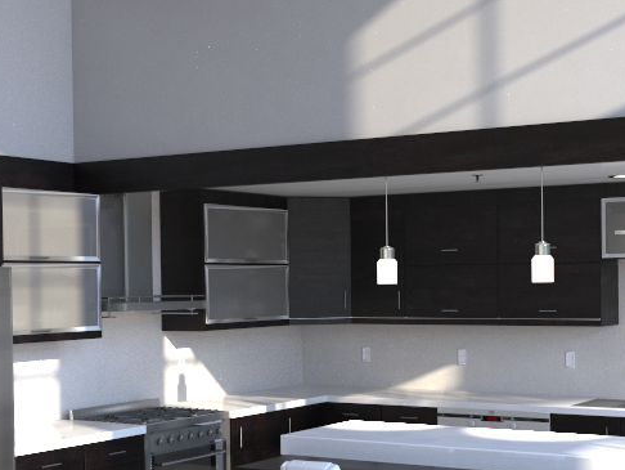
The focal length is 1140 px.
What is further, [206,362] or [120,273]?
[206,362]

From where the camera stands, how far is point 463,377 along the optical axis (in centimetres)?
803

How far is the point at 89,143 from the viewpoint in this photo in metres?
6.90

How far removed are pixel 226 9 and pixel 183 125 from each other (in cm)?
68

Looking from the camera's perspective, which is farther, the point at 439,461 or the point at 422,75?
the point at 422,75

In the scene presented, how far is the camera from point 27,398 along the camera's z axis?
261 inches

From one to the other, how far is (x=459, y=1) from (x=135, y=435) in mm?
2924

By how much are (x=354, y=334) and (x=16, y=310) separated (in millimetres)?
3091

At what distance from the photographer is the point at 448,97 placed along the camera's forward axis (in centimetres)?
554

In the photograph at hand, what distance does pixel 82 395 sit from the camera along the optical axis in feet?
22.8

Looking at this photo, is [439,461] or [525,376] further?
[525,376]

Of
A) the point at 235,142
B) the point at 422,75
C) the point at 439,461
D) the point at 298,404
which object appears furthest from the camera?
the point at 298,404

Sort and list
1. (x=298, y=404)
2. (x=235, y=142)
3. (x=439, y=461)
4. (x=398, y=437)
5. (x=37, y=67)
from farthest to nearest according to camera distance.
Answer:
(x=298, y=404) → (x=37, y=67) → (x=235, y=142) → (x=398, y=437) → (x=439, y=461)

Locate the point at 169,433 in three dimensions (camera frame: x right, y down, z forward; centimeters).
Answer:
(-82, 114, 658)

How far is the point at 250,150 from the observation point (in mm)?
6186

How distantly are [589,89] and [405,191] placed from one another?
2.73 meters

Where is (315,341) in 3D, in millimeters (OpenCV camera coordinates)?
(26, 821, 8767)

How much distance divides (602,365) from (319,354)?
2.28m

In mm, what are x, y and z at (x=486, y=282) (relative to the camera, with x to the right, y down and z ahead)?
(1169, 318, 7584)

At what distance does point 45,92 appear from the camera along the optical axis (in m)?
6.81

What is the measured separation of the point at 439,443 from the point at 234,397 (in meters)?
3.15

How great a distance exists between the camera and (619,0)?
5.06 metres

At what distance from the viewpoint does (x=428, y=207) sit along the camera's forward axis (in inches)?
309
